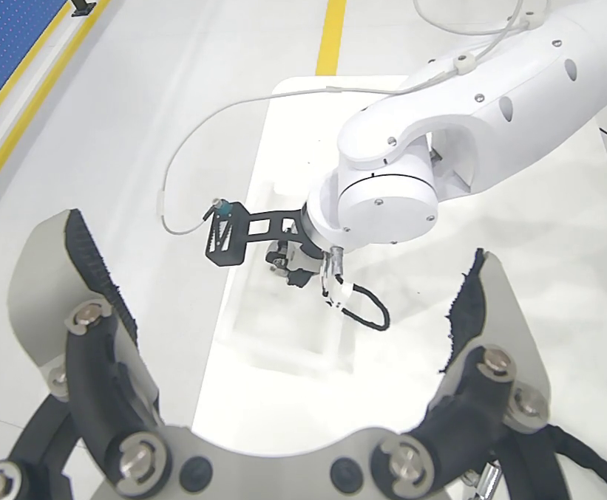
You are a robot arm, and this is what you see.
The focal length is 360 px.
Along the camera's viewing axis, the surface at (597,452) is 43 centimeters out.
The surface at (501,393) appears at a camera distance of 8 centimeters.
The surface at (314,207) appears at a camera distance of 34 centimeters.
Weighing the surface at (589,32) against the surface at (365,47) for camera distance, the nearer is the surface at (589,32).
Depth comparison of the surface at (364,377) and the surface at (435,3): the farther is the surface at (435,3).
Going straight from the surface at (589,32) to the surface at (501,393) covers 26 centimeters.
